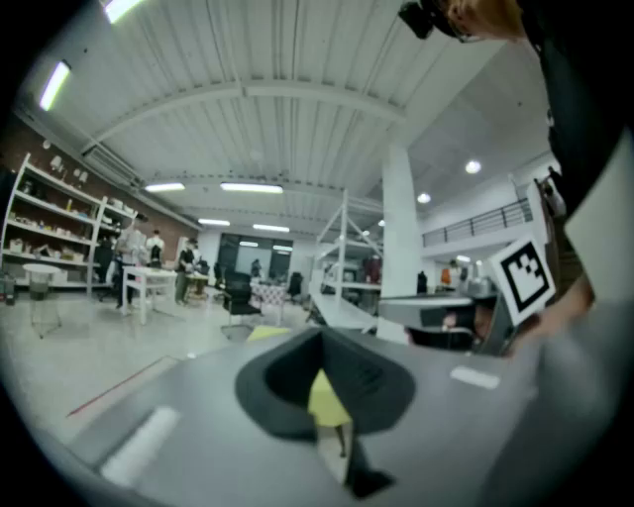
Prompt: Is the gap between the camera and the surface at (271, 316) smaller than 5 metres? (yes/no)
Response: Yes

Prompt: Which is at a greater distance from the camera, the surface at (202, 335) or the surface at (342, 232)?
Response: The surface at (202, 335)

Prompt: Estimate the distance that separates the surface at (266, 252) and the surface at (202, 335). No need to be exact.
Response: 4.2 metres

Prompt: What's nearer the camera in this picture, the surface at (266, 252) or the surface at (435, 141)?
Response: The surface at (435, 141)

